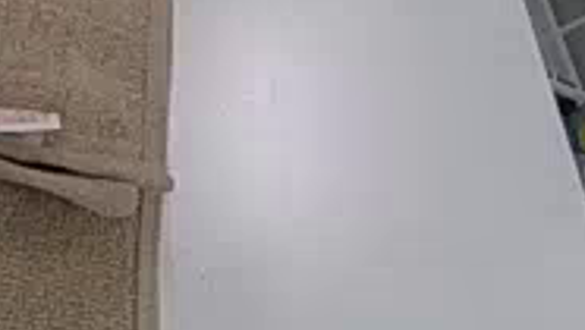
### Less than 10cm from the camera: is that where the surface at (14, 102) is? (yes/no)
no

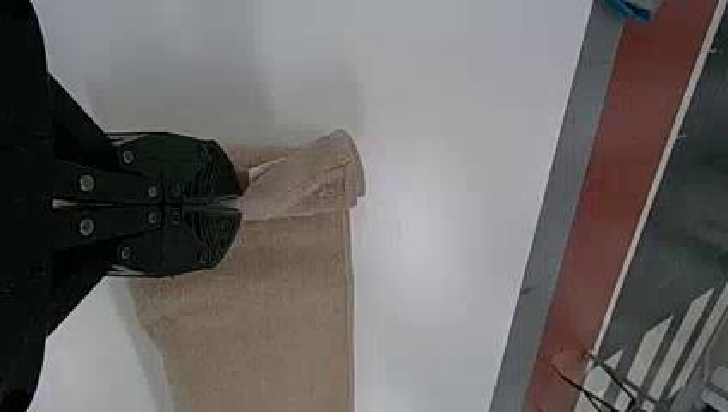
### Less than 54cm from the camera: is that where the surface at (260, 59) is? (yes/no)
yes

